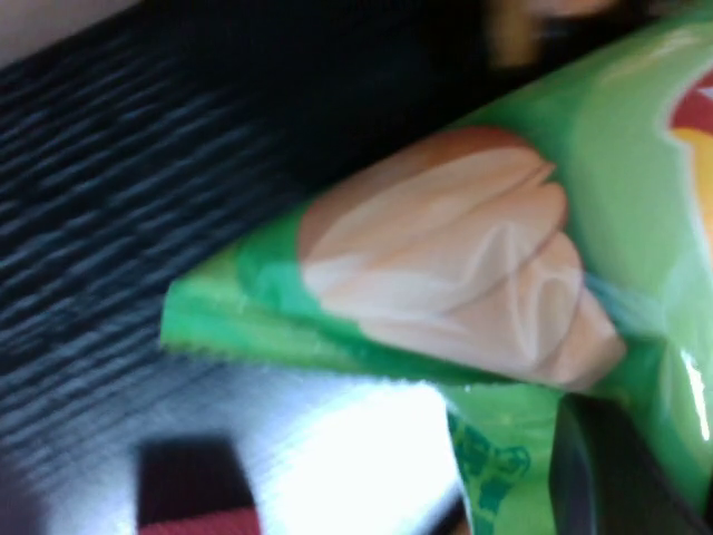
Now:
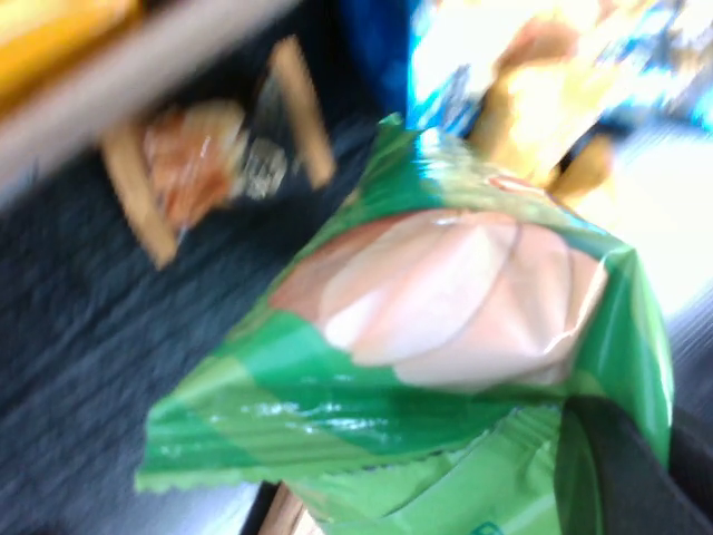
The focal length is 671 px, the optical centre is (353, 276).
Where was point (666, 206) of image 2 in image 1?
out of view
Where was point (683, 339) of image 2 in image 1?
out of view
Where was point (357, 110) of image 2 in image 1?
out of view
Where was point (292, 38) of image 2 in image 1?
out of view
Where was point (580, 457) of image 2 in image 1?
on the gripper
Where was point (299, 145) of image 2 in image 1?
out of view
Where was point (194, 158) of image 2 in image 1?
out of view
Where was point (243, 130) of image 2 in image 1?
out of view
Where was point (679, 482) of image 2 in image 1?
on the gripper
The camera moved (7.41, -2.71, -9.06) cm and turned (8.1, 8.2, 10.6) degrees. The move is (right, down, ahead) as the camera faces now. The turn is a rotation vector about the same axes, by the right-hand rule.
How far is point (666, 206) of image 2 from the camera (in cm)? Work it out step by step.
Same point in image 1: out of view, so can't triangulate
Depth ≈ 39.9 cm
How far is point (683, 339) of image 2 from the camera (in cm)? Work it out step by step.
Same point in image 1: out of view, so can't triangulate
Depth ≈ 41.7 cm
